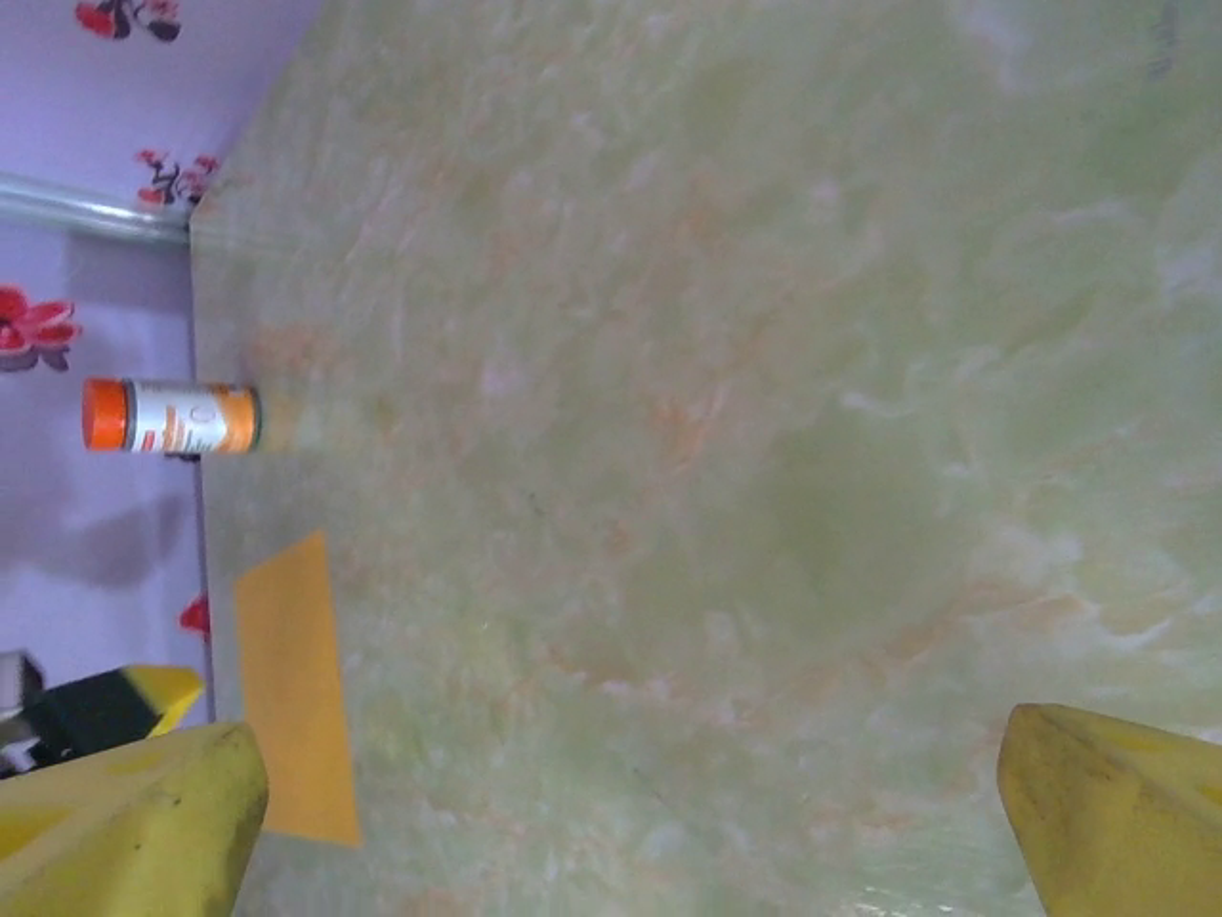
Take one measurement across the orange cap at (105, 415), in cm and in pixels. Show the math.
Real size ≈ 4.9 cm
Edges: (105, 379), (105, 449)
Size in the image = 449 - 379 = 70 px
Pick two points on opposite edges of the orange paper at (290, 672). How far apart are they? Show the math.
Real size ≈ 19.5 cm
Edges: (276, 556), (311, 837)
Size in the image = √((311 - 276)² + (837 - 556)²) = 283 px
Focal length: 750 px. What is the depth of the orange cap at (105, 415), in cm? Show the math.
Distance = focal length · real size / size in the image = 750 · 4.9 / 70 = 52.5 cm
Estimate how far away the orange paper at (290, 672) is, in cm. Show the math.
Distance = focal length · real size / size in the image = 750 · 19.5 / 283 = 51.7 cm
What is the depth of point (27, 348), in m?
0.69
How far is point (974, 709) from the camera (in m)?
0.19
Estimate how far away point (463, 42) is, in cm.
36.6
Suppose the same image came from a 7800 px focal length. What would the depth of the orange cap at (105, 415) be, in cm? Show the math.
Distance = focal length · real size / size in the image = 7800 · 4.9 / 70 = 546.0 cm
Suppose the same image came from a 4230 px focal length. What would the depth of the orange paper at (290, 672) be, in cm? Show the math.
Distance = focal length · real size / size in the image = 4230 · 19.5 / 283 = 291.5 cm
